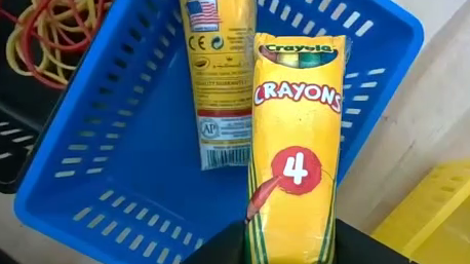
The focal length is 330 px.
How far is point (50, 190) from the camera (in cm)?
13.9
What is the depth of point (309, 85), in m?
0.10
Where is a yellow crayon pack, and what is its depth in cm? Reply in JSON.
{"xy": [301, 62], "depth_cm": 11.0}
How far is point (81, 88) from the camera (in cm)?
12.6
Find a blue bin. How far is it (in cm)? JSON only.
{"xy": [118, 195], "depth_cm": 18.0}
